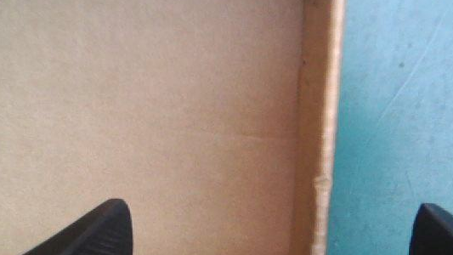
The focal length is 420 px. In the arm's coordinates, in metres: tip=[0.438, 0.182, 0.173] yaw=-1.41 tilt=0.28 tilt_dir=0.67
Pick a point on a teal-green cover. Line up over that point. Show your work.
Teal-green cover: at (439, 114)
Where the gripper would land: (294, 166)
Gap right in the picture ≈ 0.067 m
Gap up in the picture ≈ 0.029 m
Picture right, in the arm's axes = (cos(yaw), sin(yaw)) = (cos(-1.41), sin(-1.41)) = (0.160, -0.987)
Picture up, in the arm's axes = (-sin(yaw), cos(yaw)) = (0.987, 0.160)
Move = gap right × picture right + gap up × picture up = 0.067 × (0.160, -0.987) + 0.029 × (0.987, 0.160) = (0.039, -0.061) m
New position = tip + move = (0.438, 0.182) + (0.039, -0.061) = (0.477, 0.121) m
Length of the move = √(0.039² + (-0.061)²) = 0.072 m
Already lined up (within 0.02 m)? 0.072 ≥ 0.02, so no
